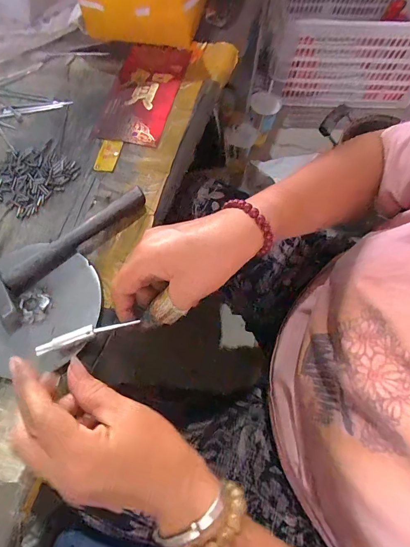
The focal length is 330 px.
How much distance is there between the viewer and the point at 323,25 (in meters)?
1.00

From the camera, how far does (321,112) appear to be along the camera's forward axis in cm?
123.7

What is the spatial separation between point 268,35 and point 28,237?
969 mm

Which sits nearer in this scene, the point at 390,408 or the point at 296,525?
the point at 390,408

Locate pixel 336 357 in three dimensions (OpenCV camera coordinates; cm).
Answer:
(11.8, 7.5, 31.0)

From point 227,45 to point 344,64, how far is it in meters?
0.94

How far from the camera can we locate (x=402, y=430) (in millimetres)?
234

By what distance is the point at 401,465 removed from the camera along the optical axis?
0.788 feet

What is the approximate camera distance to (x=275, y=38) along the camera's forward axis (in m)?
0.97

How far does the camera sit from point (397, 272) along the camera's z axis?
0.908ft

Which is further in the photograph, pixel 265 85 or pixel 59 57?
pixel 265 85

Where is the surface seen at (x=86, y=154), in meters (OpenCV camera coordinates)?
(-0.141, -0.142, 0.374)

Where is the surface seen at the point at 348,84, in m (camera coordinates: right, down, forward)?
(0.529, -0.703, 1.213)

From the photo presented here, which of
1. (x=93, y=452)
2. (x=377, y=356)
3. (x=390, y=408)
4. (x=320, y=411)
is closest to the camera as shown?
(x=93, y=452)

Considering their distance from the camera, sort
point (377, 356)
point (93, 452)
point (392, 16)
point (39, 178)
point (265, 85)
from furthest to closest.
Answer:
1. point (392, 16)
2. point (265, 85)
3. point (39, 178)
4. point (377, 356)
5. point (93, 452)

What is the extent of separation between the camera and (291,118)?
118.4 cm

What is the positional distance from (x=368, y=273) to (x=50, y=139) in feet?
1.24

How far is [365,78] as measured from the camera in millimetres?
1188

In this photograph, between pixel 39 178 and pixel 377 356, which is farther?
pixel 39 178

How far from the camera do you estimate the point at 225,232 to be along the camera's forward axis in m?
0.27

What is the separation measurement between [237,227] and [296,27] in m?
1.05

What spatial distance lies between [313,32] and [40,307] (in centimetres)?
119.5

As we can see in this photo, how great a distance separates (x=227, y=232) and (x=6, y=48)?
447 mm
